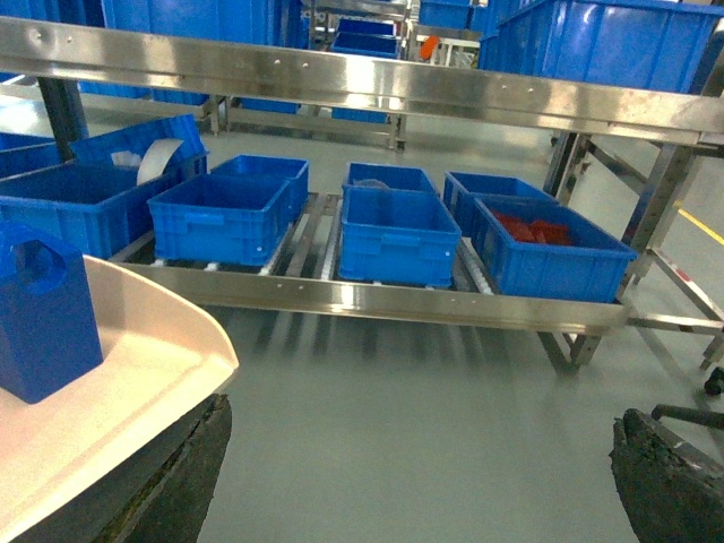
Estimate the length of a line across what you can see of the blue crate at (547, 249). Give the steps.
Physical size ≈ 52.1 cm
Endpoints: (472, 243), (636, 257)
Apparent size = sqrt((636 - 472)^2 + (257 - 243)^2) = 165 px
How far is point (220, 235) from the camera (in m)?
1.27
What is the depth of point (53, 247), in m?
0.24
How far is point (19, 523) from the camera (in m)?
0.19
